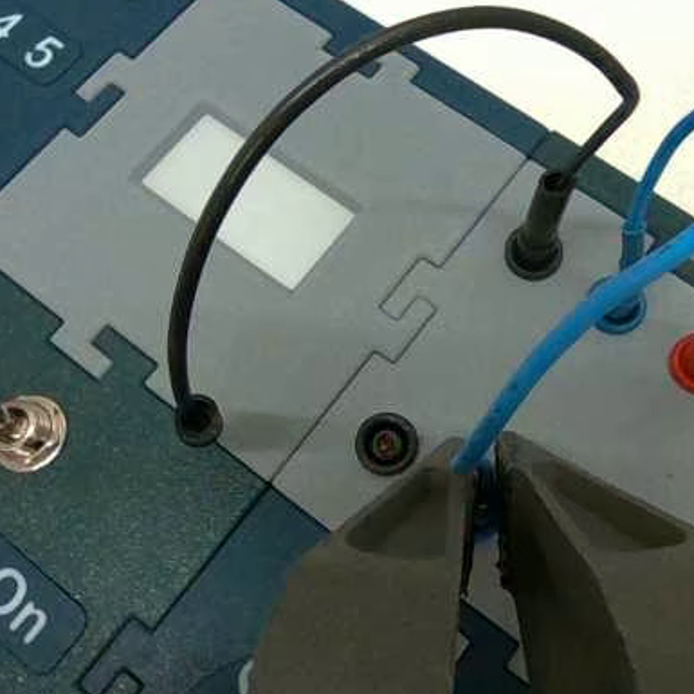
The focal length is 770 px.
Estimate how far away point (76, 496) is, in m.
0.164
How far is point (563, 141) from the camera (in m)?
0.191
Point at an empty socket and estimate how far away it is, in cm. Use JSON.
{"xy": [383, 438], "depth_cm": 16.8}
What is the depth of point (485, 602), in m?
0.158
